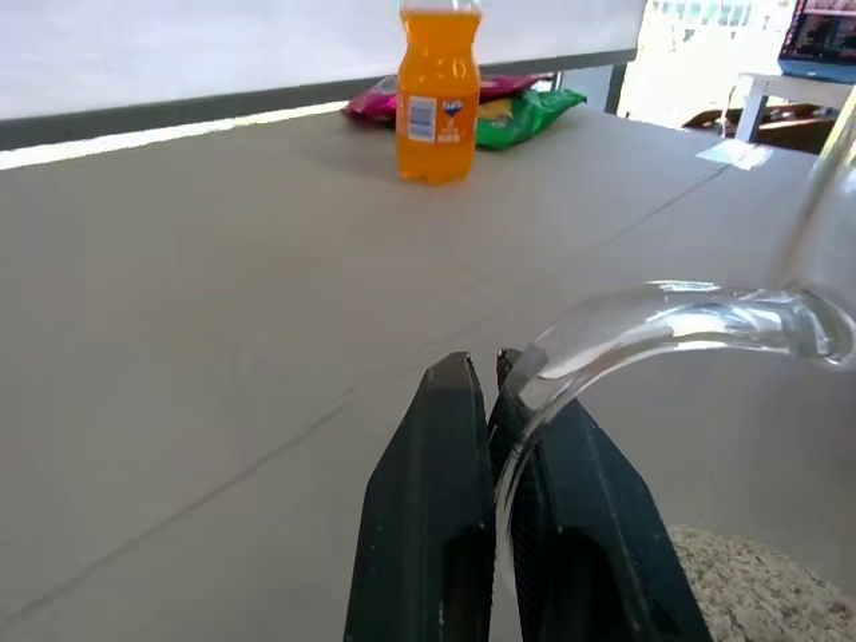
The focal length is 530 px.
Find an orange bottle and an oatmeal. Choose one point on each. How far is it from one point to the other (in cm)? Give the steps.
Orange bottle: pixel (438, 87), depth ≈ 37.1 cm
Oatmeal: pixel (749, 589), depth ≈ 14.1 cm
Difference in the image plane ≈ 25.4 cm
Depth difference = 37.1 − 14.1 = 23.0 cm
Total distance = √(difference in the image plane² + depth difference²) = √(25.4² + 23.0²) = 34.3 cm
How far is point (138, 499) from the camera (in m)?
0.16
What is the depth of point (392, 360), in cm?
22.9
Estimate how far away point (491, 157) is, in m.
0.49
